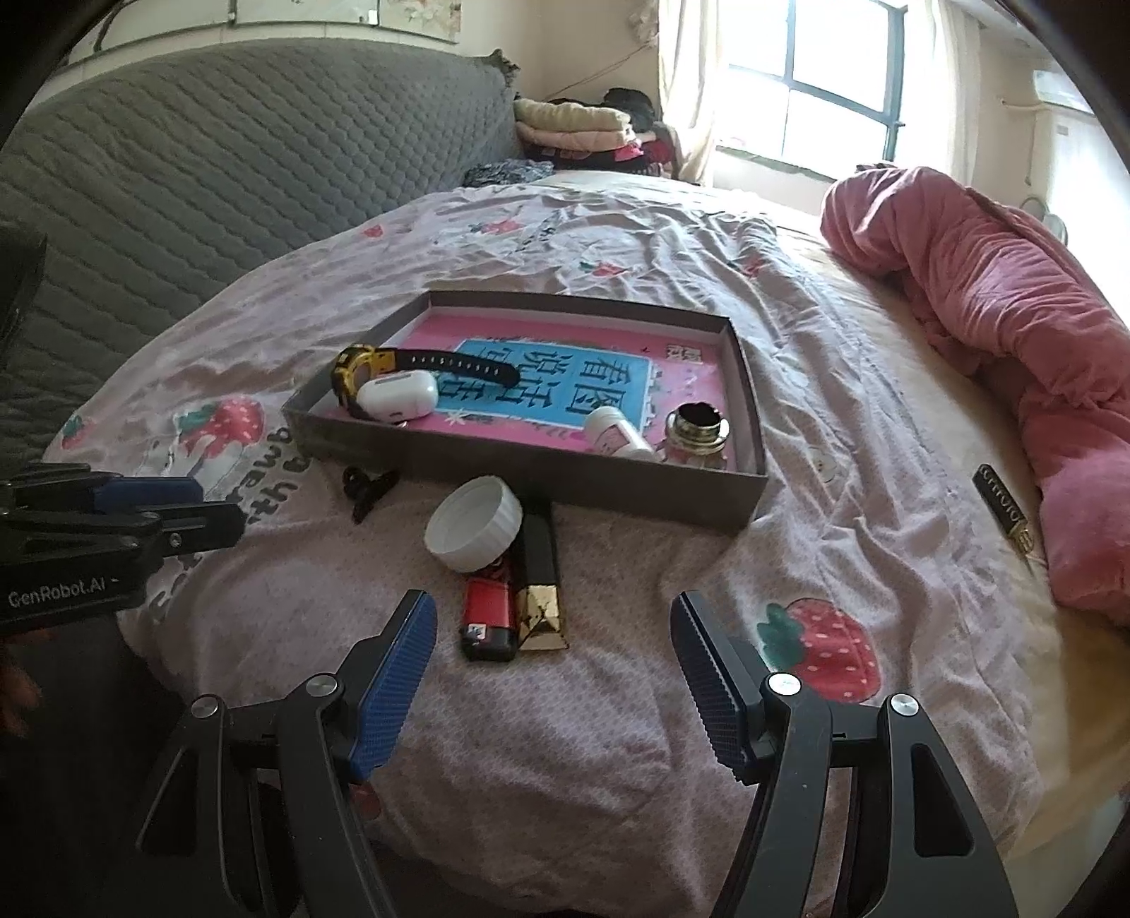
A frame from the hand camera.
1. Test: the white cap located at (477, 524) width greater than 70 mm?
No
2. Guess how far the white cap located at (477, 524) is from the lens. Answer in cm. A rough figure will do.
About 21 cm from the camera.
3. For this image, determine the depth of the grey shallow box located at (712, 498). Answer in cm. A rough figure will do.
I'd say 22 cm.
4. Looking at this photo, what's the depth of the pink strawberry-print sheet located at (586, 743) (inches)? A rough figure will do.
6 in, roughly.
